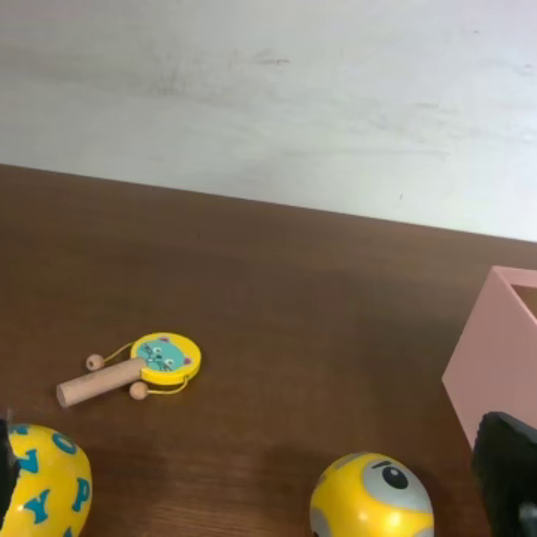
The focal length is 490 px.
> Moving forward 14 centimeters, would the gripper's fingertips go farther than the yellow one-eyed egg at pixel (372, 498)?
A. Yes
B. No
A. Yes
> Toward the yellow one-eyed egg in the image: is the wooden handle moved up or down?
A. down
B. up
A. down
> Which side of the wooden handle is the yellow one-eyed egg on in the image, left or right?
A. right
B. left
A. right
